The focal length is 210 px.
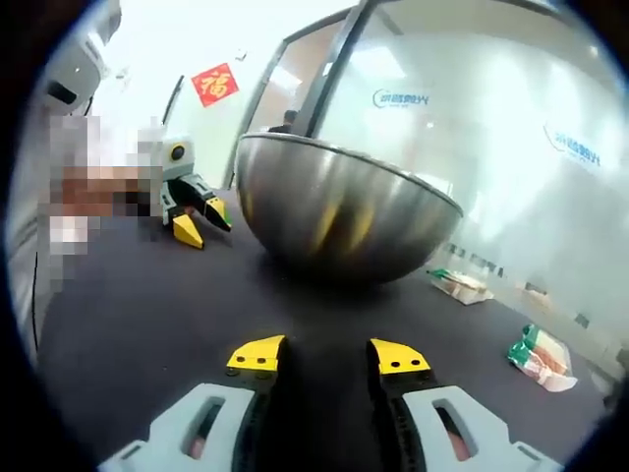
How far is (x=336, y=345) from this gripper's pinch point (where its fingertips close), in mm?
18

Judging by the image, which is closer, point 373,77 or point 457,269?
point 457,269

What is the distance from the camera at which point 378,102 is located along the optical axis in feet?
2.199

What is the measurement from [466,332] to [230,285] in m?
0.265

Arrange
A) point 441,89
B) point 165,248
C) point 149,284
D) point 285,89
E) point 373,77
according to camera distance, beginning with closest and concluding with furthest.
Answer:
1. point 149,284
2. point 165,248
3. point 441,89
4. point 373,77
5. point 285,89

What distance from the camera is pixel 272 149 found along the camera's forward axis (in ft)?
0.428

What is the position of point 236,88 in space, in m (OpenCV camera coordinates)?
(-0.749, -1.293, 1.301)

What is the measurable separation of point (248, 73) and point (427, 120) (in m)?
1.624

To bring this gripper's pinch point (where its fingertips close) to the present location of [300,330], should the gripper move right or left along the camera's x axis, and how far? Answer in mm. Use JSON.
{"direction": "left", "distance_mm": 28}

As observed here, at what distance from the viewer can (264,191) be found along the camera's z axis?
0.476 ft

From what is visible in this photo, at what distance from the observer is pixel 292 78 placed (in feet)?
4.056

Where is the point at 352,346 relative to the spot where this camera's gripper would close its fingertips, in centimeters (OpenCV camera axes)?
(0.9, 2.0, 0.7)

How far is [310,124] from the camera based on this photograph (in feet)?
2.885

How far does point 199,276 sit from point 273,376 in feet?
0.397

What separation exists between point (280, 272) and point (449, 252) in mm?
500

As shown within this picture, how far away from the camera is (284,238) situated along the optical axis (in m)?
0.161

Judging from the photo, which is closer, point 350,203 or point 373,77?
point 350,203

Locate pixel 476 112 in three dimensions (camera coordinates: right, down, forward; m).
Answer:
(0.471, -0.400, 0.423)

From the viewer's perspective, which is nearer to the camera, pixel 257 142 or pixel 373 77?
pixel 257 142

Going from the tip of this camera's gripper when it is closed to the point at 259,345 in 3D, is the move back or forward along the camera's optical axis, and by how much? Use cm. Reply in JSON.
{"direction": "back", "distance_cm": 3.9}

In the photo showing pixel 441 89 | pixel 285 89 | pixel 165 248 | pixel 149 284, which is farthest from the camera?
pixel 285 89

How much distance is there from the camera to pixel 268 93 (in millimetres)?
1432

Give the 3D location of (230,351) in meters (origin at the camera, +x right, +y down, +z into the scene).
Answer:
(-0.051, 0.060, 0.094)

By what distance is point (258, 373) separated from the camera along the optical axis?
68 mm

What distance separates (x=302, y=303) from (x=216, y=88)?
1.881 metres

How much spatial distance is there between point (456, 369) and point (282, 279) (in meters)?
0.184

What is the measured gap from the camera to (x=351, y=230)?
0.136m
